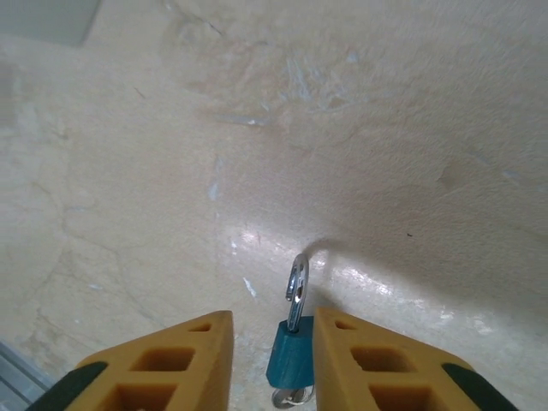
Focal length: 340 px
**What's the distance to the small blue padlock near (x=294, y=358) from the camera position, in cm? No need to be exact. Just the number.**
12

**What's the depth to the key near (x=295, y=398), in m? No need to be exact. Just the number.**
0.14

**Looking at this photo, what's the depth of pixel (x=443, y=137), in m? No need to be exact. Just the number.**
0.10

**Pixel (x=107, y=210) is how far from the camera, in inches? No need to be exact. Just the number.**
7

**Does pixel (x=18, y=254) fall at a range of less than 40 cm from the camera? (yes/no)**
yes

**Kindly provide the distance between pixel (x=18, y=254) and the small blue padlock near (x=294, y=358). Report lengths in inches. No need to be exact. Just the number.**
9

